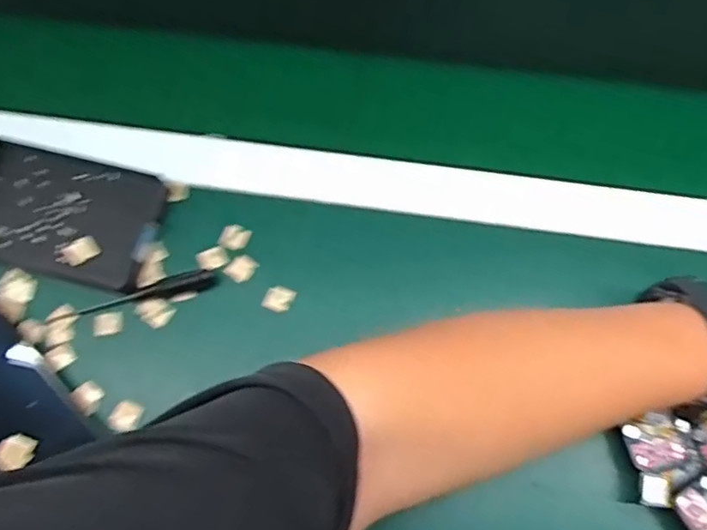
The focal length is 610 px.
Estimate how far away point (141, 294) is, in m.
0.43
